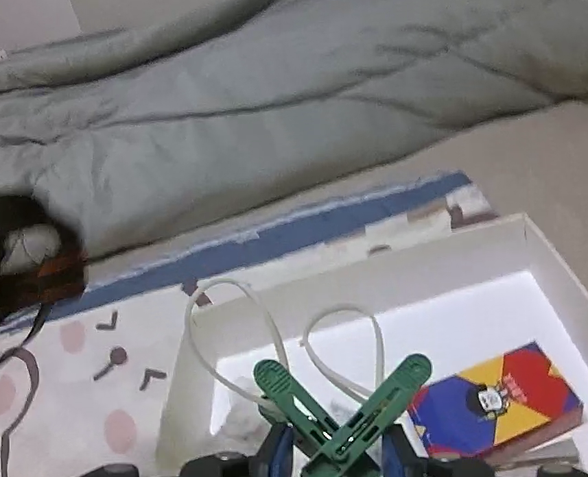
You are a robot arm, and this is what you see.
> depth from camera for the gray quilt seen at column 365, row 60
roughly 59.6 centimetres
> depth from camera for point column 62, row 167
roughly 66.2 centimetres
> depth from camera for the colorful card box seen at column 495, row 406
roughly 25.3 centimetres
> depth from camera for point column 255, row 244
roughly 51.7 centimetres
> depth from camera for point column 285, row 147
roughly 60.1 centimetres
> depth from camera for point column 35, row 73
roughly 80.5 centimetres
